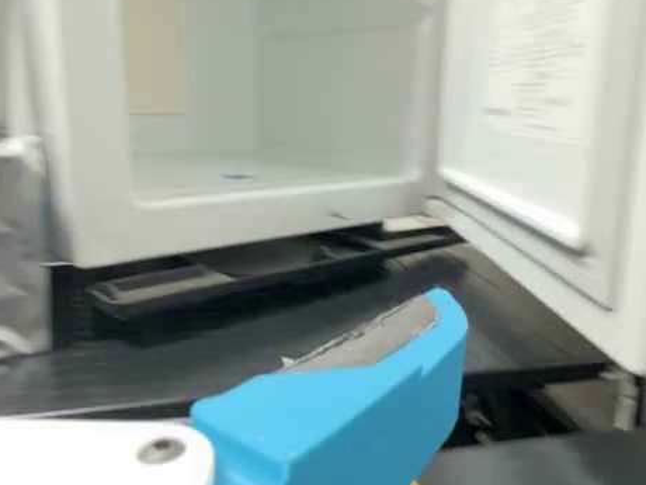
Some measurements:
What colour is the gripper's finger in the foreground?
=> The gripper's finger is bright blue.
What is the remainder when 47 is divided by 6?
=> The remainder is 5.
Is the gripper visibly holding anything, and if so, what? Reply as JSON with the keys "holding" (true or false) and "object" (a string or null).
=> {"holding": false, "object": null}
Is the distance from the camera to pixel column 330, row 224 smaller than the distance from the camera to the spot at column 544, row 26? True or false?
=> false
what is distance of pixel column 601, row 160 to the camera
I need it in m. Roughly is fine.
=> 0.26 m from the camera.
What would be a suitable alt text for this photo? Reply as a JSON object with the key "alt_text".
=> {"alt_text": "A robot gripper in front of an open, empty-looking white box-shaped appliance on a dark surface"}
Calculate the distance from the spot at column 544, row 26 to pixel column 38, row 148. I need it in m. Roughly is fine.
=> Roughly 0.28 m in a straight line.
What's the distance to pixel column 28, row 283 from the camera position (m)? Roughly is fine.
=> Depth: 0.35 m.
